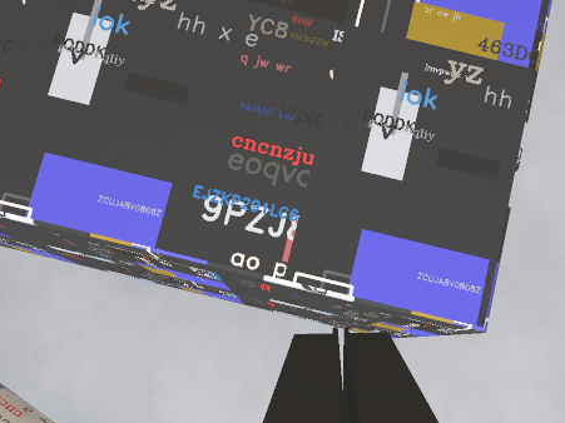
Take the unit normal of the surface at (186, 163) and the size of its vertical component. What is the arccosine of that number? 0°
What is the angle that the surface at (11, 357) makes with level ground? 0°
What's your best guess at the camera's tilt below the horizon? 79°
